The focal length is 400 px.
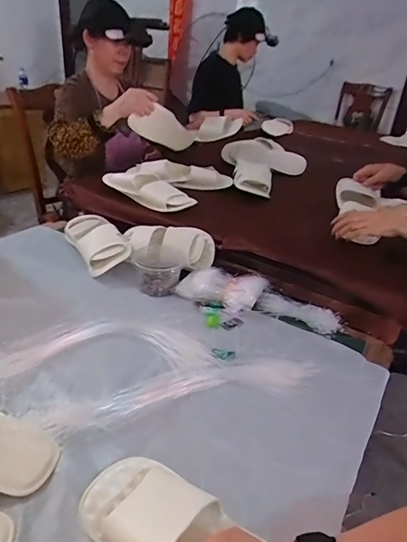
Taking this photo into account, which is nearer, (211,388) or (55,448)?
(55,448)

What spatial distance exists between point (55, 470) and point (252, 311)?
0.478 metres

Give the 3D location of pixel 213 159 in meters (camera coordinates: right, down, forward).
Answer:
(0.036, -0.406, 1.475)

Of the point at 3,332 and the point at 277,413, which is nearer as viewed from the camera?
the point at 277,413

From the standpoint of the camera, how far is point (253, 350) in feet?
2.484

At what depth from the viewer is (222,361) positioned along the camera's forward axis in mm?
716

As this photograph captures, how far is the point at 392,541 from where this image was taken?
361mm

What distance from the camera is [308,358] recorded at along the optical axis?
74.5 cm

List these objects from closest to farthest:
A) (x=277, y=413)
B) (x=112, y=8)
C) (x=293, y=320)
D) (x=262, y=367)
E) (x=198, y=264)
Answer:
(x=277, y=413) < (x=262, y=367) < (x=293, y=320) < (x=198, y=264) < (x=112, y=8)

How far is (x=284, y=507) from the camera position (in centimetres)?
52.3

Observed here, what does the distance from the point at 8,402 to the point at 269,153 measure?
4.022 feet

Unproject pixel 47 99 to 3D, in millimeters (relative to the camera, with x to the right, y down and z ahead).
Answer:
(-644, -709, 1669)

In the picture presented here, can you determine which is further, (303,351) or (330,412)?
(303,351)

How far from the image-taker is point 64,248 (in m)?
1.016

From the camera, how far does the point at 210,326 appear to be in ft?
2.692

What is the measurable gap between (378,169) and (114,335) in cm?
84.6

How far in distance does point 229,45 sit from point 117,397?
1863 millimetres

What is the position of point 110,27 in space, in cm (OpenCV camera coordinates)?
(-30.1, -79.3, 131.2)

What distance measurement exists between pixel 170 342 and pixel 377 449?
1.018 metres

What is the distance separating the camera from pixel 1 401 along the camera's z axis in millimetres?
603

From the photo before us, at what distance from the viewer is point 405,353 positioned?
108.0 centimetres

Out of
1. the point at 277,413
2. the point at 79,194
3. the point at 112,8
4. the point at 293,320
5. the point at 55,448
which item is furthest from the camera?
the point at 112,8

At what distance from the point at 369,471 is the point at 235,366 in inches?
35.19
